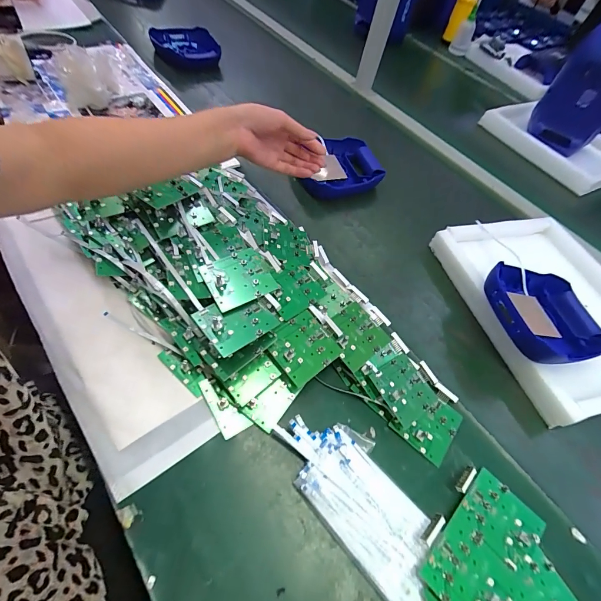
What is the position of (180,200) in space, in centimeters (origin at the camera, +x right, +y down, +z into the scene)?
(-17.4, -14.5, 48.8)

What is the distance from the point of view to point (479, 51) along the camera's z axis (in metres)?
1.297

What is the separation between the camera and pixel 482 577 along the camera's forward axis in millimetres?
338

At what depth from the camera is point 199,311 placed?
41.4 cm

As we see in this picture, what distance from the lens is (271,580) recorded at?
1.056 feet

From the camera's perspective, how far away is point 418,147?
0.966 meters

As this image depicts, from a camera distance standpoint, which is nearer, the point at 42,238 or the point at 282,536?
the point at 282,536

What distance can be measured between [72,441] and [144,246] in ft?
0.894

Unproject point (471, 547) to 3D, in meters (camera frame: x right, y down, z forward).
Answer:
(0.180, 0.260, 0.355)

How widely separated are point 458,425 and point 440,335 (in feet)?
0.460

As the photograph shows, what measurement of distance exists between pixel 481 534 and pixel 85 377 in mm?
481

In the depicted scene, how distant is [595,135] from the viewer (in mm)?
896

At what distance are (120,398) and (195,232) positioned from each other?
233 millimetres

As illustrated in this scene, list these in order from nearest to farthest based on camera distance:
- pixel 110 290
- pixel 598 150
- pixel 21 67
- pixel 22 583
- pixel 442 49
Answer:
pixel 22 583, pixel 110 290, pixel 21 67, pixel 598 150, pixel 442 49

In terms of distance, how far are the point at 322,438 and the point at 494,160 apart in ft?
3.209

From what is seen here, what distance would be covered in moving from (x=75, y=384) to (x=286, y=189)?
0.493 metres

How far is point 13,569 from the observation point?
31.0 centimetres

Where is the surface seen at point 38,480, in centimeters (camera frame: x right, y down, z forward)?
(-26.7, 18.3, 34.3)

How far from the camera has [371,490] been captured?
375mm

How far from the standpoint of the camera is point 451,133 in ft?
3.494

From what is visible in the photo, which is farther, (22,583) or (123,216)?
(123,216)

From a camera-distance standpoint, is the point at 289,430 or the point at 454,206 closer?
the point at 289,430

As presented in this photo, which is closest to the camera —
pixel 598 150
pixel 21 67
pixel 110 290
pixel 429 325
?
pixel 110 290
